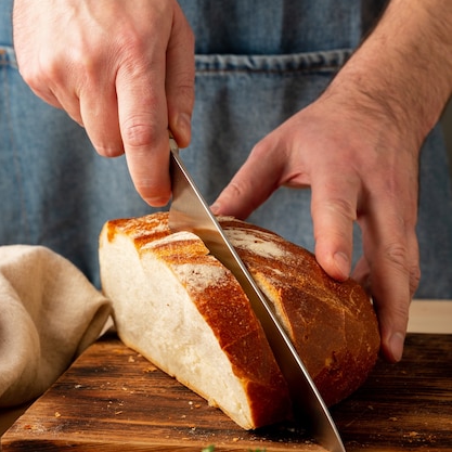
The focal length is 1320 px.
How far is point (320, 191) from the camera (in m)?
0.880
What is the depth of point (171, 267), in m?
0.826
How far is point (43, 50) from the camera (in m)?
0.803
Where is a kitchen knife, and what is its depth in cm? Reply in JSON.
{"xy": [262, 309], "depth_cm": 78.7}
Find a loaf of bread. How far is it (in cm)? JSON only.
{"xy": [223, 319], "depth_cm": 78.4}
